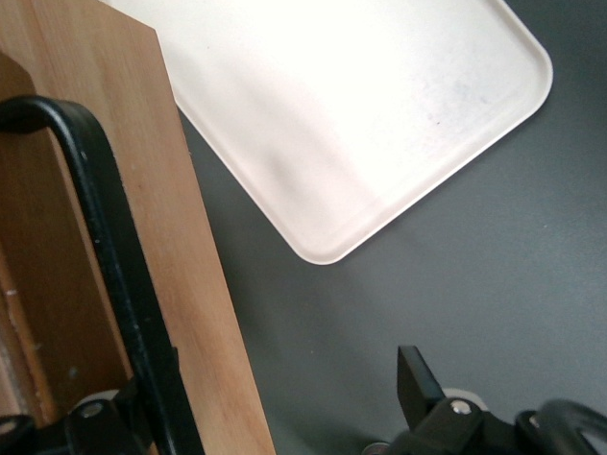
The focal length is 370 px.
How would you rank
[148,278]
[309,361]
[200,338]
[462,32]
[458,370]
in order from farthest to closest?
[309,361] → [458,370] → [462,32] → [200,338] → [148,278]

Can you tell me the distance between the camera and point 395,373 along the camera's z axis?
15.01 inches

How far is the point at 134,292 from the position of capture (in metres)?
0.109

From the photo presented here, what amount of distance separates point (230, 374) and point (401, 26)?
0.997ft

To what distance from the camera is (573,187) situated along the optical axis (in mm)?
302

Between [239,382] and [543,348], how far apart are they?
28.7 centimetres

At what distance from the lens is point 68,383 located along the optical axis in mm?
122

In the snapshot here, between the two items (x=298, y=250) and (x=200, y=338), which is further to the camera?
(x=298, y=250)

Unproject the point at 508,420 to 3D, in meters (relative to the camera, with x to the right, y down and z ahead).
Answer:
(0.201, 0.190, 0.357)

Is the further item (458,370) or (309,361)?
(309,361)

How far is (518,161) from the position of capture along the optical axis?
0.310 m

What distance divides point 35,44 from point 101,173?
2.81 inches

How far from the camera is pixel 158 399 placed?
11.1cm

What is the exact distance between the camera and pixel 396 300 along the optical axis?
366 mm

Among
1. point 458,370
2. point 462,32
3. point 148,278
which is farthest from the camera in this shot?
point 458,370

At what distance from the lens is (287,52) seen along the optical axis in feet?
1.132

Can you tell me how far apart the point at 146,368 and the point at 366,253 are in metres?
0.278

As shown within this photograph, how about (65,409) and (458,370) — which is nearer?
(65,409)

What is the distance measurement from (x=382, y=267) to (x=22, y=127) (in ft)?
1.002

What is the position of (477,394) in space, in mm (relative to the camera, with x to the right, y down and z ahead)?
(172, 165, 361)

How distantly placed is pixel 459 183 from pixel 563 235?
9.7 centimetres

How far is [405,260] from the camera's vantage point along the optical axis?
1.163 feet

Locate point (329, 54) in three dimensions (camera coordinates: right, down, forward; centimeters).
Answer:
(2.4, -15.8, 33.5)
